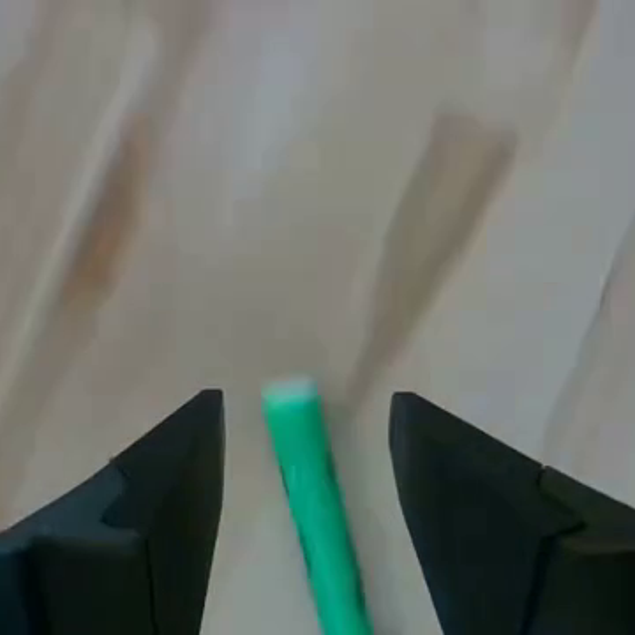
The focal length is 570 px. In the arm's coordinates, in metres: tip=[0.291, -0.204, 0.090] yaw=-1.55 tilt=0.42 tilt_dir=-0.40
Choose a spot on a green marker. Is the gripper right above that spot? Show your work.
Green marker: at (293, 413)
Spot straight below the gripper: (251, 387)
Gap right in the image: about 0.012 m
Gap up in the image: about -0.007 m
Image right, in the arm's axes = (cos(yaw), sin(yaw)) = (cos(-1.55), sin(-1.55)) = (0.021, -1.000)
Image up, in the arm's axes = (-sin(yaw), cos(yaw)) = (1.000, 0.021)
Move = gap right * image right + gap up * image up = 0.012 * (0.021, -1.000) + (-0.007) * (1.000, 0.021) = (-0.007, -0.012) m
New position = tip + move = (0.291, -0.204) + (-0.007, -0.012) = (0.284, -0.216) m
Distance to move = sqrt((-0.007)^2 + (-0.012)^2) = 0.014 m
Lined up (within 0.02 m)? 0.014 < 0.02, so yes
